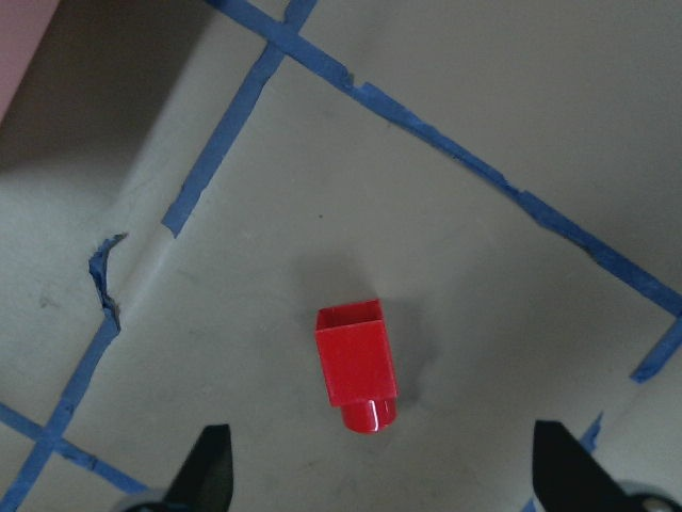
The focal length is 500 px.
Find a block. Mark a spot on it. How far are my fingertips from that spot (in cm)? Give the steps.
Where the fingertips would meet: at (379, 434), depth ~ 16.0 cm
Block: at (356, 364), depth ~ 21.7 cm
Forward = object depth - fingertip depth = 21.7 - 16.0 = 5.7 cm
Right of the fingertips ~ -0.6 cm
Down from the fingertips ~ -1.0 cm
Total distance = sqrt(forward**2 + right**2 + down**2) = sqrt(5.7**2 + (-0.6)**2 + (-1.0)**2) = 5.8 cm
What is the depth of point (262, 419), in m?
0.257
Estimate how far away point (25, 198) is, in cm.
23.7
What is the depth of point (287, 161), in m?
0.231
